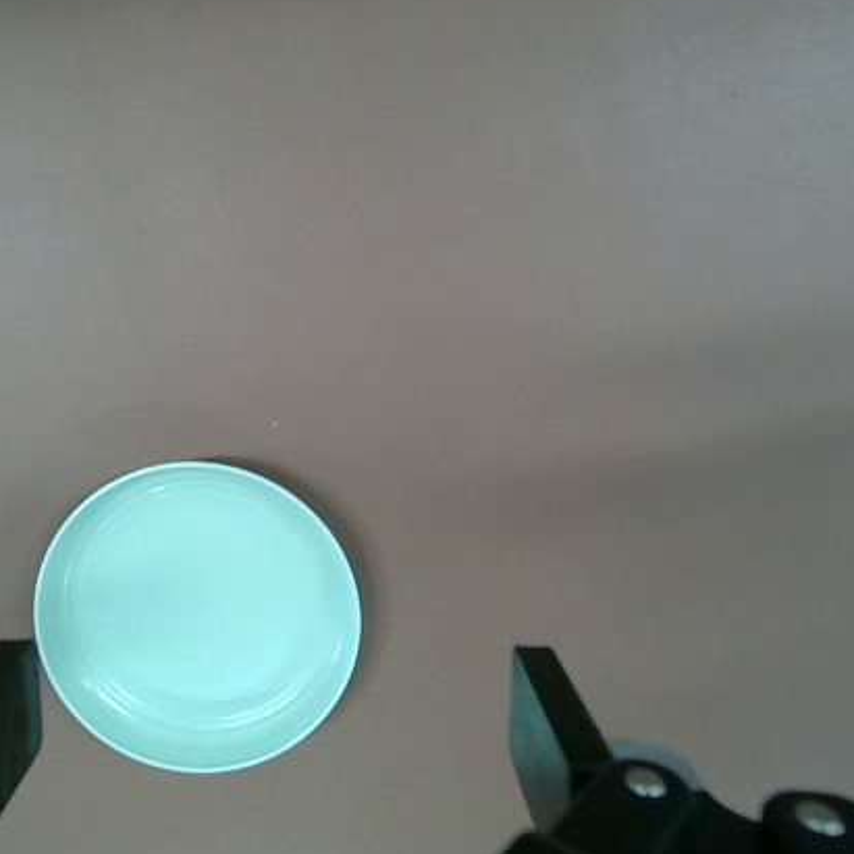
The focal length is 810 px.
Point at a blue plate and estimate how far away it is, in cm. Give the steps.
Location: (198, 618)
Opposite edges: (54, 688), (337, 547)
Size in the image = sqrt((337 - 54)^2 + (688 - 547)^2) = 316 px
Actual size ≈ 19.8 cm
Depth = focal length * actual size / size in the image = 810 * 19.8 / 316 = 50.8 cm
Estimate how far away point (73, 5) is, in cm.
46.7
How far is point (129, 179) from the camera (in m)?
0.479
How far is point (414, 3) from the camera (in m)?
0.461
